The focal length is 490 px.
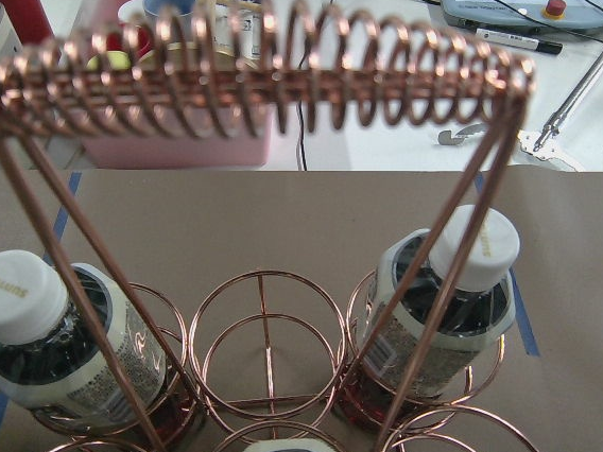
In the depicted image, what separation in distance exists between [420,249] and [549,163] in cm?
59.4

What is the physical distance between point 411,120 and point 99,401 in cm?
19.3

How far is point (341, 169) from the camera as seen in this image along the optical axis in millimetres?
640

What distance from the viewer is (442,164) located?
64.8 cm

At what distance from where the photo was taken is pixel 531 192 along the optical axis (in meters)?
0.49

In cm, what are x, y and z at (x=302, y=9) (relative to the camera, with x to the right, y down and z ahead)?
(0.0, -3.2, 7.4)

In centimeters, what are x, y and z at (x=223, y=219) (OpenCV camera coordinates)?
(-7.2, -0.6, 45.8)

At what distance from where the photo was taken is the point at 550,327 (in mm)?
402

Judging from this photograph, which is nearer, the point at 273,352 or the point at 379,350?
the point at 379,350

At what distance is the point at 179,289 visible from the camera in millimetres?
413

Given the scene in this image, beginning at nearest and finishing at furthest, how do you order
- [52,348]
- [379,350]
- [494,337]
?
[52,348] → [494,337] → [379,350]

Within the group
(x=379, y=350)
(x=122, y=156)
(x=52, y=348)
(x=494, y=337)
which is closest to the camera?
(x=52, y=348)

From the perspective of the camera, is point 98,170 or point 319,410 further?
point 98,170

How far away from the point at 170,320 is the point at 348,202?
0.20 m

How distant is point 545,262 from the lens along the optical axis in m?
0.44

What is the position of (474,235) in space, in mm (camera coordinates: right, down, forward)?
(37, 2, 107)

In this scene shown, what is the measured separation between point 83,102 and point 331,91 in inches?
1.48

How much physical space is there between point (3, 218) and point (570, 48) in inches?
33.45

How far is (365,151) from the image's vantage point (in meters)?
0.66

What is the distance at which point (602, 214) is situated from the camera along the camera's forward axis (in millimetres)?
474

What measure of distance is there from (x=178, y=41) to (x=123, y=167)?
57.2 centimetres

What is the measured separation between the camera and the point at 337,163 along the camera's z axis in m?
0.65

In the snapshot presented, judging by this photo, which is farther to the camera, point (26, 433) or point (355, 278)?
point (355, 278)
